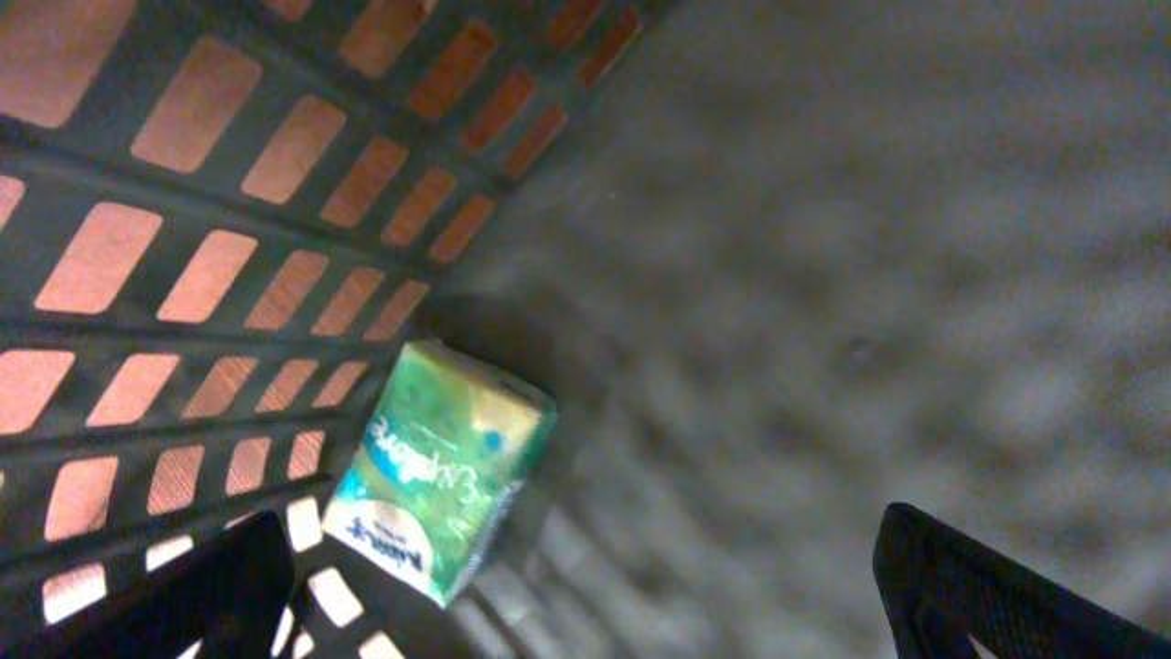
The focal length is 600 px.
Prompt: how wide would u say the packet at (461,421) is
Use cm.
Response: ~5.2 centimeters.

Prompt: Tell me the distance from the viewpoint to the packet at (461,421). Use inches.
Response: ~7.4 inches.

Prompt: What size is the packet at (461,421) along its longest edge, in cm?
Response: ~7.4 centimeters.

